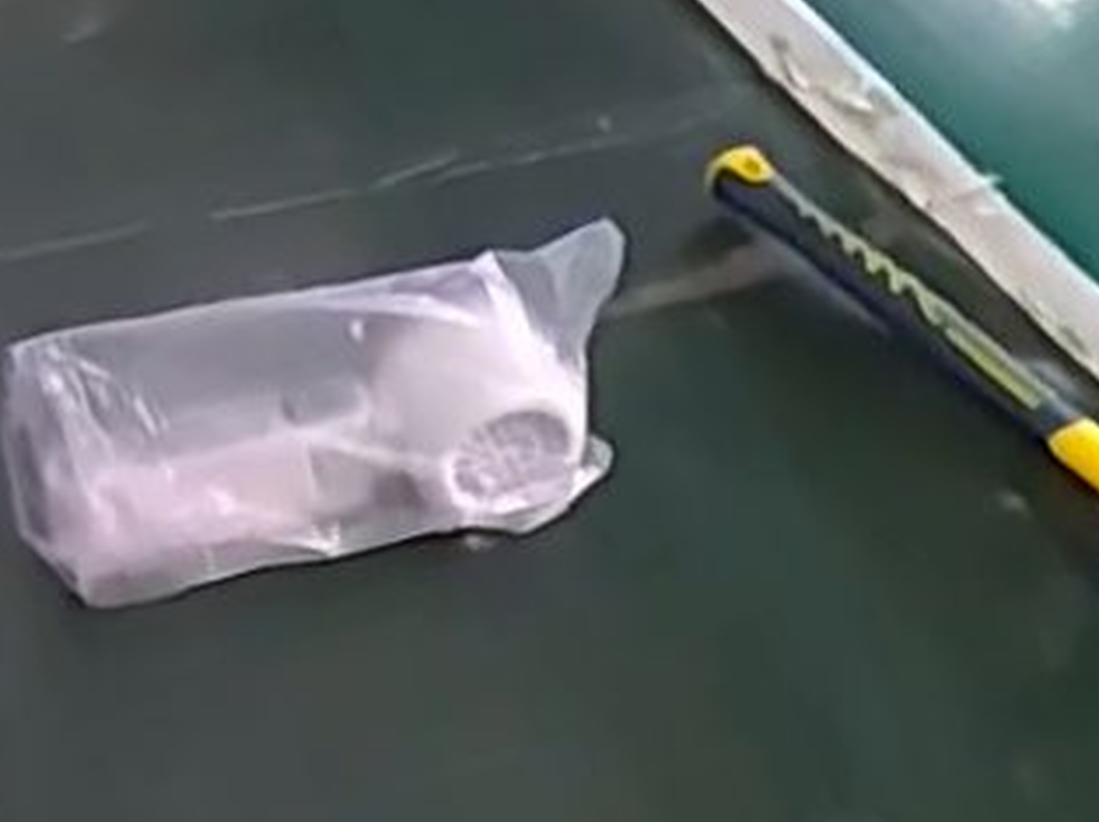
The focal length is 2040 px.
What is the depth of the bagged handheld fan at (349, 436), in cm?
63.2
